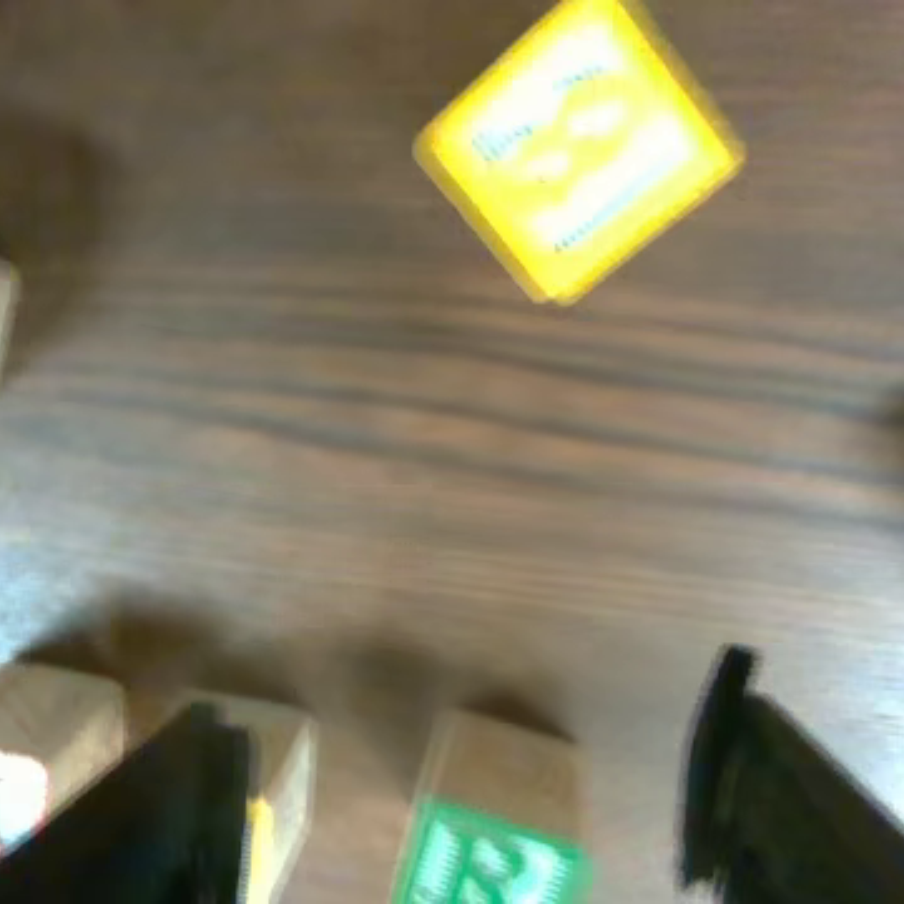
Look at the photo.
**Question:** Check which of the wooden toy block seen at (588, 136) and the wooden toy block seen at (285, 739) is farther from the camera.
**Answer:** the wooden toy block seen at (285, 739)

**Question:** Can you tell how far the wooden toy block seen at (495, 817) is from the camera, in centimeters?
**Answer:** 14.4 centimetres

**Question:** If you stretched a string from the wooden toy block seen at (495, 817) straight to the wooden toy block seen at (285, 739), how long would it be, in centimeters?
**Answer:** 4.9 centimetres

